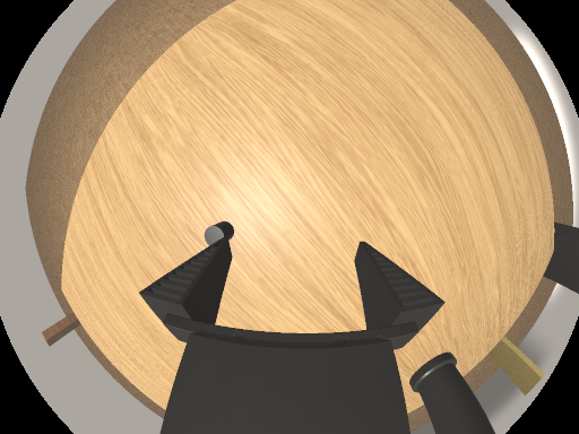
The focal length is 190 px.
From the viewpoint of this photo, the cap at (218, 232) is 14.2 cm away.
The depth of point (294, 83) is 14.3 cm.
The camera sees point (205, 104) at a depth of 15.0 cm.
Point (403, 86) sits 13.5 cm from the camera.
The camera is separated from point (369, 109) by 14.2 cm.
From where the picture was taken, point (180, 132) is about 15.6 cm away.
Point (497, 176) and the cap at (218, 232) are 33.2 cm apart.
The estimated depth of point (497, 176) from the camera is 13.6 cm.
